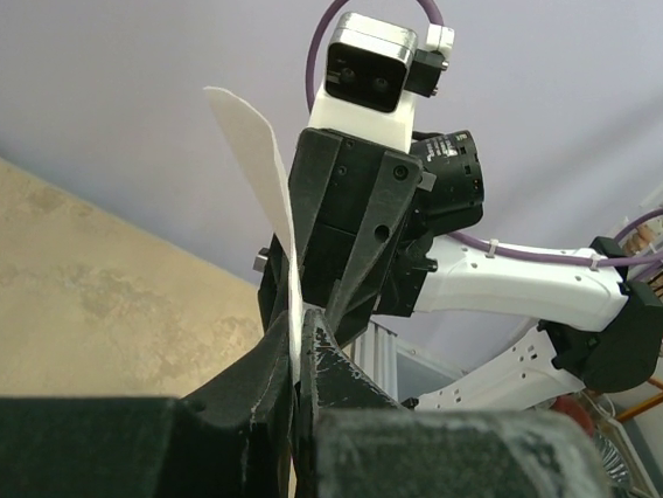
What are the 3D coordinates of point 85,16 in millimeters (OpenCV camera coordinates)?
(-333, -314, 601)

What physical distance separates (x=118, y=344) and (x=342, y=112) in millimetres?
483

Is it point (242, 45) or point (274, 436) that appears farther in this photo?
point (242, 45)

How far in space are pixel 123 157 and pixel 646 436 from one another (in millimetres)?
2956

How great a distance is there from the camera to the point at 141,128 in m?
0.687

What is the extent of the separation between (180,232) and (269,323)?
59.5 cm

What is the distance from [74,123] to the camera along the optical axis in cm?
68.8

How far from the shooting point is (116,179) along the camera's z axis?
0.738 metres

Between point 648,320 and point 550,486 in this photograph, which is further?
point 648,320

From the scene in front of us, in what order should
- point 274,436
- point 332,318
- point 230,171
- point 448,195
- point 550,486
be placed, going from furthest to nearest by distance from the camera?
point 230,171
point 448,195
point 332,318
point 274,436
point 550,486

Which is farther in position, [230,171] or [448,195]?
[230,171]

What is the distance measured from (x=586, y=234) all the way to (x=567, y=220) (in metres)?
0.048

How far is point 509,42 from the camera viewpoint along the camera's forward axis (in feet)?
1.960

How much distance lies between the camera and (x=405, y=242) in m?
0.352

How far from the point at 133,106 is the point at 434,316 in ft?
2.097

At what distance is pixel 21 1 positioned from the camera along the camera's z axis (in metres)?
0.596

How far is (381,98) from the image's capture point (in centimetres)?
24.5

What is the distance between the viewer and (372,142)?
257 millimetres

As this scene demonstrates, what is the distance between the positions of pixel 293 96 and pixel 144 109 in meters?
0.227

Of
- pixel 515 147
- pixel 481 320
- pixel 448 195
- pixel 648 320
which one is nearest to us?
pixel 448 195

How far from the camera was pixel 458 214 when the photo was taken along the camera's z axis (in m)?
0.337

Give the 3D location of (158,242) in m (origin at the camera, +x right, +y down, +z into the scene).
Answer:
(-0.287, -0.011, 0.747)

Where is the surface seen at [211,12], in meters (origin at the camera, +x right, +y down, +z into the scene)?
(-0.158, -0.312, 0.589)
